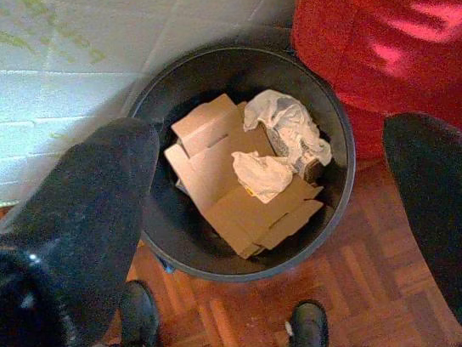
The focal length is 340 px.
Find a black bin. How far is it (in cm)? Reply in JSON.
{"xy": [163, 228], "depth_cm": 46.8}
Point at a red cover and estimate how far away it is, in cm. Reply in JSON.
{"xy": [435, 34], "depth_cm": 29.8}
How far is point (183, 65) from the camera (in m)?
0.47
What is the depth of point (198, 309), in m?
0.69
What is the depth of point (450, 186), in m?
0.07
